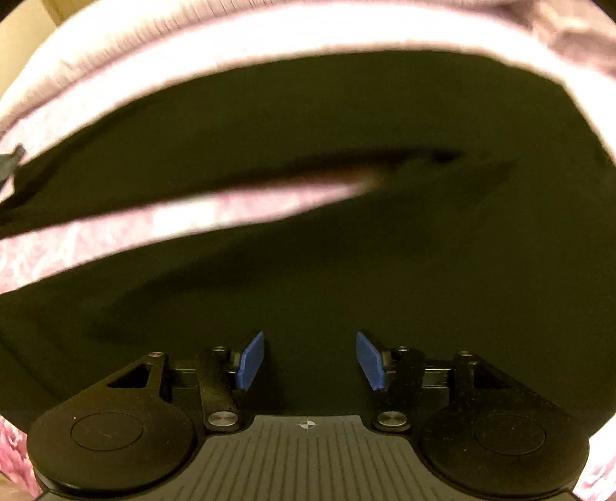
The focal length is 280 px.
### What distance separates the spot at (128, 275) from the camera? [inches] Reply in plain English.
Maybe 8.8 in.

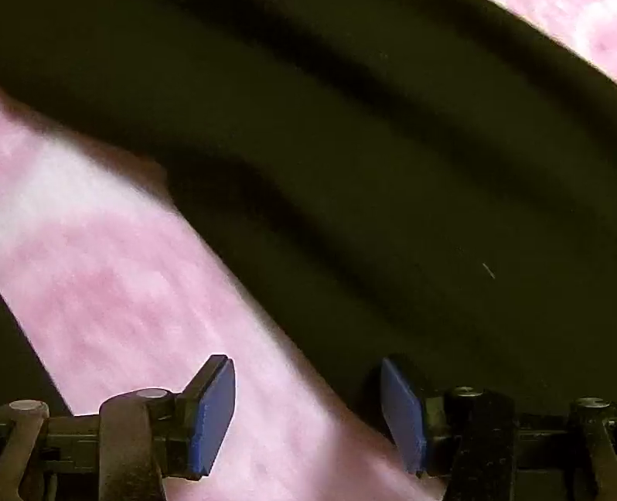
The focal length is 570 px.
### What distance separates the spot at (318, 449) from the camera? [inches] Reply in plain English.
Maybe 7.1 in.

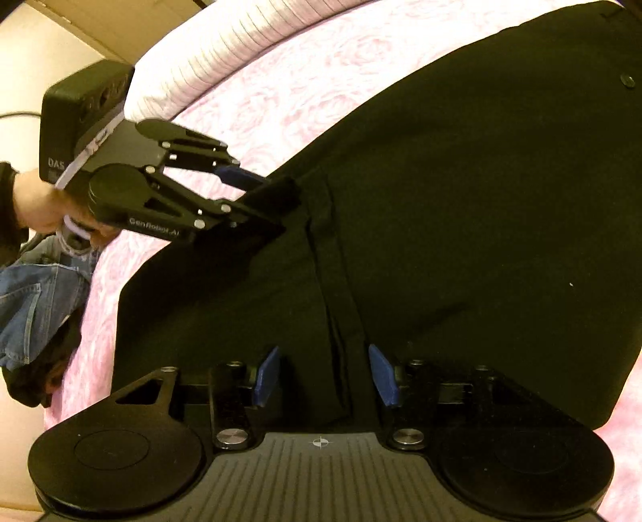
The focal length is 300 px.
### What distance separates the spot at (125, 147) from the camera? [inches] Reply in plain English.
Maybe 6.0 in.

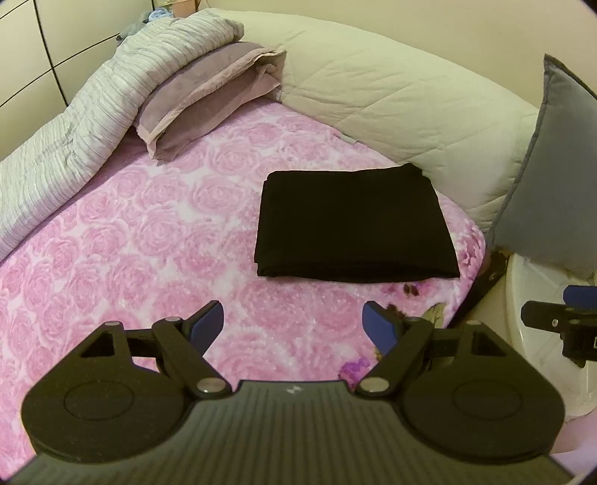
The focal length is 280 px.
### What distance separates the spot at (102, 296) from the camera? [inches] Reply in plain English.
Maybe 18.8 in.

